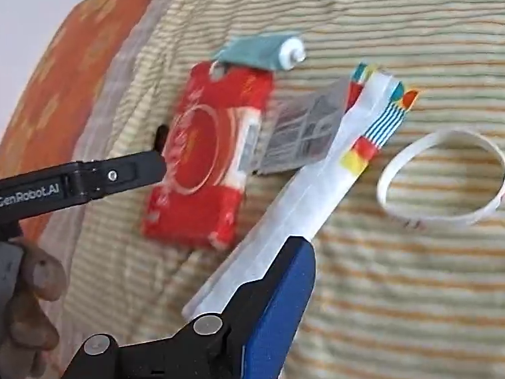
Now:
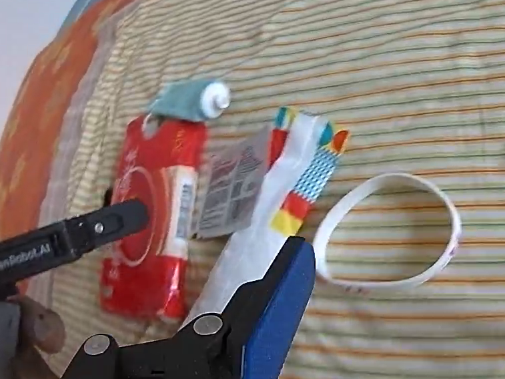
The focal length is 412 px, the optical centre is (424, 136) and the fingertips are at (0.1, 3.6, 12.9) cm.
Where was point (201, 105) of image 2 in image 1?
[278, 56]
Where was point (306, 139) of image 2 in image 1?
[379, 94]
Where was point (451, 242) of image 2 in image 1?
[501, 191]
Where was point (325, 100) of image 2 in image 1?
[395, 65]
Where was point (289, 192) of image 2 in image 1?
[359, 136]
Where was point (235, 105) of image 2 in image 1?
[307, 60]
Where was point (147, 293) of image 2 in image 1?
[199, 220]
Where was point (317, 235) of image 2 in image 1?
[382, 177]
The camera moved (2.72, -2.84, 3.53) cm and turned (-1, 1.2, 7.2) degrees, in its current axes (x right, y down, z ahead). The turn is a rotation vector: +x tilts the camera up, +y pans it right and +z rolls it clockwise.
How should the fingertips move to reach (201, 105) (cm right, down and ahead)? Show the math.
Same point in image 1: (278, 56)
Lens distortion: too large to triangulate
Depth by eye ≈ 23.2 cm
Right of the camera ≈ -14.1 cm
Down from the camera ≈ -2.0 cm
Offset = (right, down, depth) - fingertips = (-14.1, -2.0, 23.2) - (0.1, 3.6, 12.9) = (-14.2, -5.6, 10.3) cm
Between the fingers? no
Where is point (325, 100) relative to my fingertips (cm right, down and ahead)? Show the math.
Same point in image 1: (395, 65)
Lens distortion: small
Without the rotation = (395, 65) rotated by (1, -1.2, -7.2) degrees = (377, 62)
Shift in x = 377 - 325 = 52 px
Pixels from centre = 377 - 424 = -47 px
Depth = (focal length * move right - pixels from centre * move ahead) / shift = (412 * 2.72 - (-47) * 3.53) / 52 = (1120.64 - (-165.91)) / 52 = 1286.55 / 52 = 24.7 cm
Right of the camera = (x - centre x) * depth / focal length = (325 - 424) * 24.7 / 412 = -5.9 cm
Down from the camera = (y - centre y) * depth / focal length = (100 - 136) * 24.7 / 412 = -2.2 cm
Offset = (right, down, depth) - fingertips = (-5.9, -2.2, 24.7) - (0.1, 3.6, 12.9) = (-6.0, -5.8, 11.8) cm
Between the fingers? no
